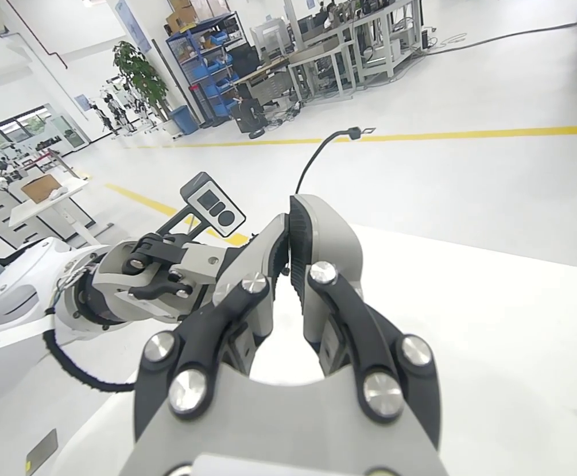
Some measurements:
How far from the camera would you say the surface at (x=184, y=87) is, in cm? approximately 442.8 cm
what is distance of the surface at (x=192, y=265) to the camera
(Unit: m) approximately 0.158 m
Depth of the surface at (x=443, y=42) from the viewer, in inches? approximately 134.4 in
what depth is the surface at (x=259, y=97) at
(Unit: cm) approximately 368.2 cm
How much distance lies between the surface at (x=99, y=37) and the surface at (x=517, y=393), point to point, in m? approximately 7.701 m
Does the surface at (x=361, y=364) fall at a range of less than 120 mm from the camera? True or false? true
